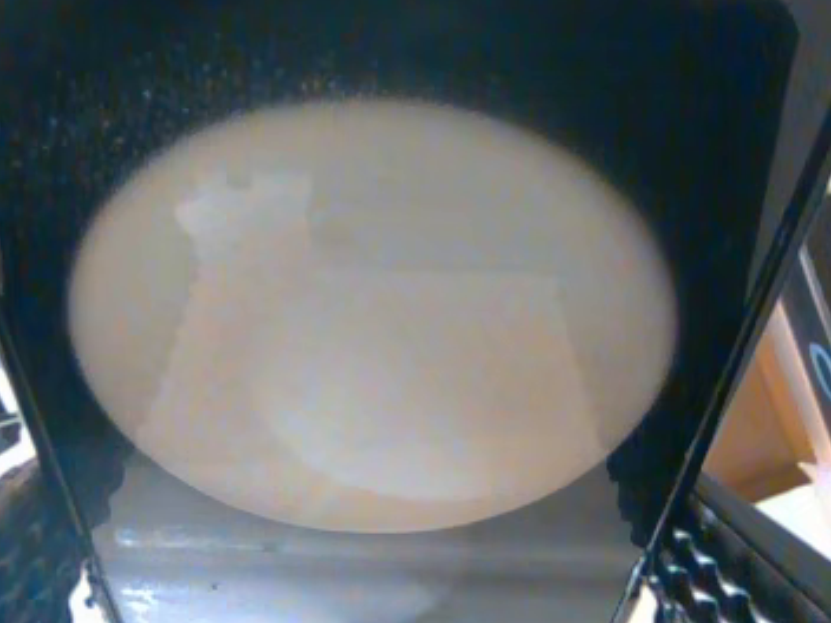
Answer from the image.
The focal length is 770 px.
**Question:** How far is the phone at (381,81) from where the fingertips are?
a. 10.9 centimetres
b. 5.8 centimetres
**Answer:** b

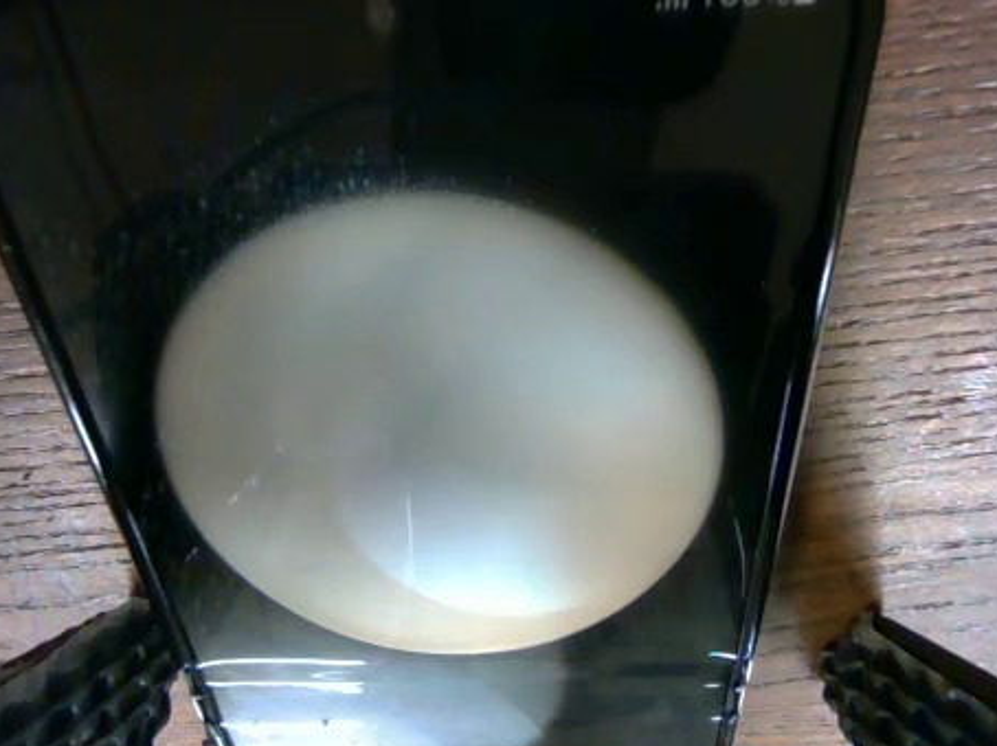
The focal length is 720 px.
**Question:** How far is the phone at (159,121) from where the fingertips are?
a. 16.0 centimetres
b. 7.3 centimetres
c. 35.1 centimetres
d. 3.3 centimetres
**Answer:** b

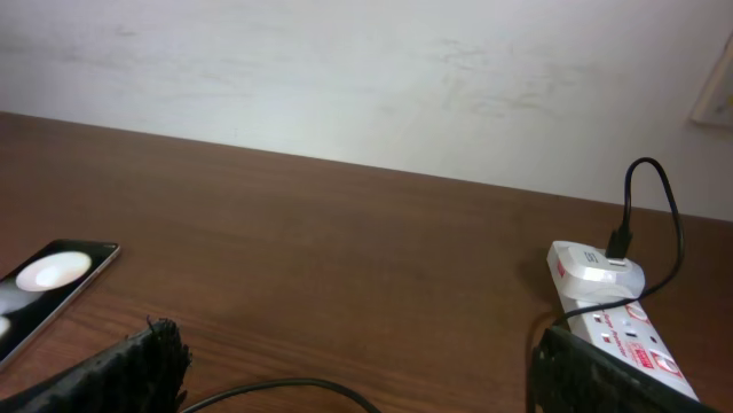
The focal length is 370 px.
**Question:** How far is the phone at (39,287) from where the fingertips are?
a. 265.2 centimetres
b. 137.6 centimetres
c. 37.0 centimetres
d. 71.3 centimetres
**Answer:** c

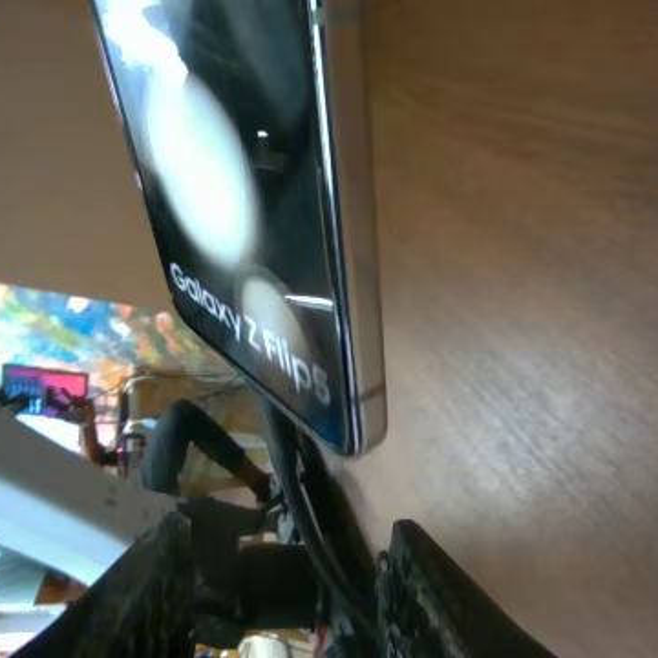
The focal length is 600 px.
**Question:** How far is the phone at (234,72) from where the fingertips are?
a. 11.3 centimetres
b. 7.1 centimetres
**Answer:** b

